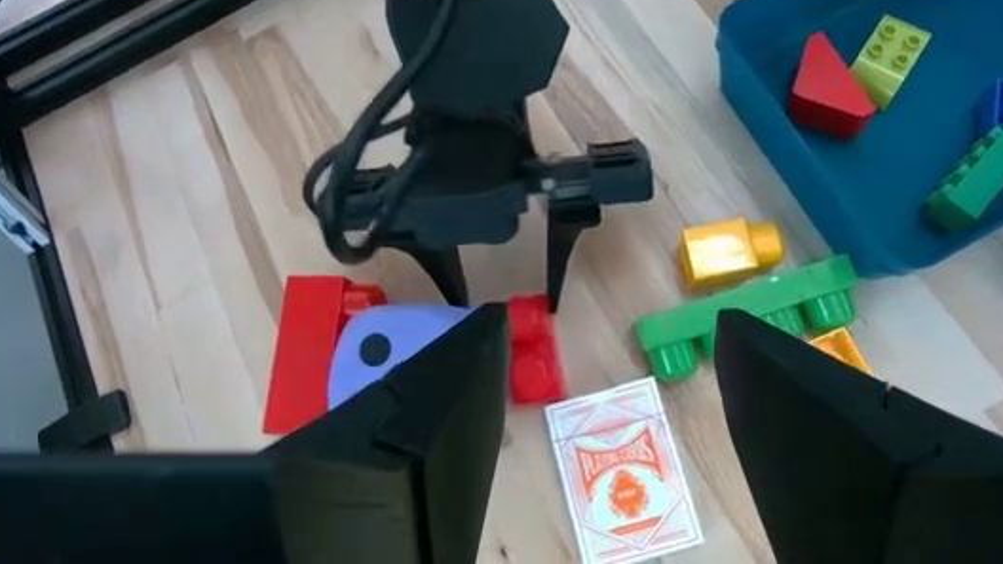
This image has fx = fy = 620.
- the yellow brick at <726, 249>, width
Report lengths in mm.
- Best guess: 36 mm.
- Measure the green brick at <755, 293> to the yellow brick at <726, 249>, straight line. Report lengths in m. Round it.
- Looks like 0.03 m.
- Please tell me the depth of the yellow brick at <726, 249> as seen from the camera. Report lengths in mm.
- Looks like 359 mm.
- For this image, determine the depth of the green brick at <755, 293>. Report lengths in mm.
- Close to 351 mm.
